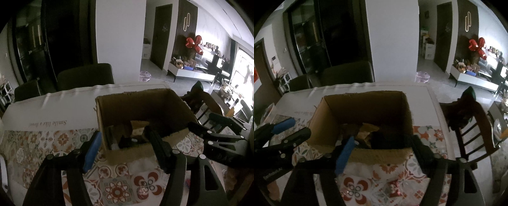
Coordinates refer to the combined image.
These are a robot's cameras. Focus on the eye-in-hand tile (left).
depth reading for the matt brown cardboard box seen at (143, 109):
32.2 centimetres
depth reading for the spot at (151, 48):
288.5 centimetres
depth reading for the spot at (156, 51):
264.6 centimetres
